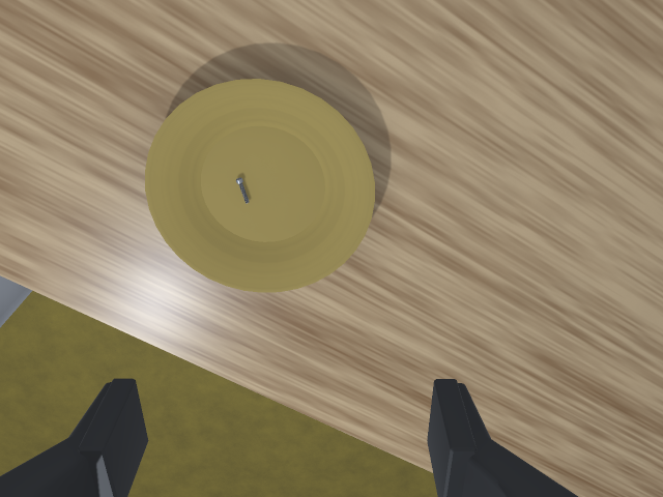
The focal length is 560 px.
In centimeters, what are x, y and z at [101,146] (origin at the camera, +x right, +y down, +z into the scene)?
(-16.0, -7.1, 38.9)

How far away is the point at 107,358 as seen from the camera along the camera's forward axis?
146.7 cm

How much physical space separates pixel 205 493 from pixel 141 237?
1518 mm

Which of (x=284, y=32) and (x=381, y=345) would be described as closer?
(x=284, y=32)

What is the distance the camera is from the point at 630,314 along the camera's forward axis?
456 mm

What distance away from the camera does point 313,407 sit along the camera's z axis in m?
0.503

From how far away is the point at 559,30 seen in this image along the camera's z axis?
1.160 ft

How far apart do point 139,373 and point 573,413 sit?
48.79 inches

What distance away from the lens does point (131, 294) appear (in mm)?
446

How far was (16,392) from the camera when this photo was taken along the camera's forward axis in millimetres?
1522

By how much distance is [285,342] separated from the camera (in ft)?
1.537

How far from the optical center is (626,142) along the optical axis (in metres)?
0.388

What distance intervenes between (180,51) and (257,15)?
5.5 cm

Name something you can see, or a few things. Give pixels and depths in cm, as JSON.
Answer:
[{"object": "bolt", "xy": [242, 189], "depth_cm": 39.6}, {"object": "plate", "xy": [282, 183], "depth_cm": 39.8}]

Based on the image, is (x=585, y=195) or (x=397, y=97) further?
(x=585, y=195)

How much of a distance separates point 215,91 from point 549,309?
30.7 centimetres

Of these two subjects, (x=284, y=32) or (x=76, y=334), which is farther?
(x=76, y=334)

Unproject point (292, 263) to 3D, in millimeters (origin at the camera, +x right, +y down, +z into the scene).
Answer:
(-29, 11, 418)
